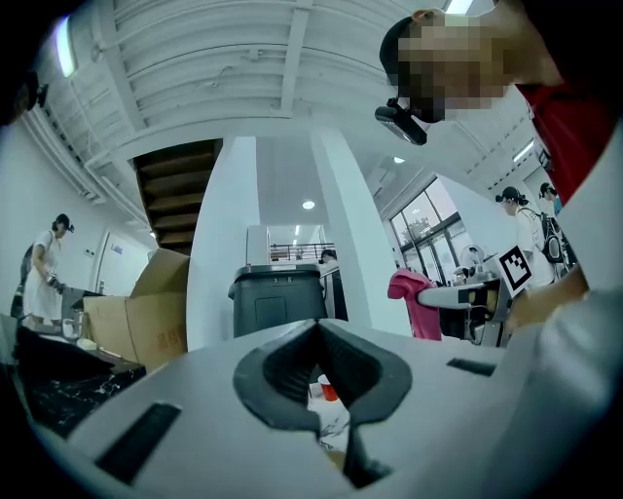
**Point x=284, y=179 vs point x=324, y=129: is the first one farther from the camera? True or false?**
true

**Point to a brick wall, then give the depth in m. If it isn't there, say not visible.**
not visible

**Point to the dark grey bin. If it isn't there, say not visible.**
x=276, y=298

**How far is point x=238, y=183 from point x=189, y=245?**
1.3 metres

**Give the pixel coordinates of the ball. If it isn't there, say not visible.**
not visible

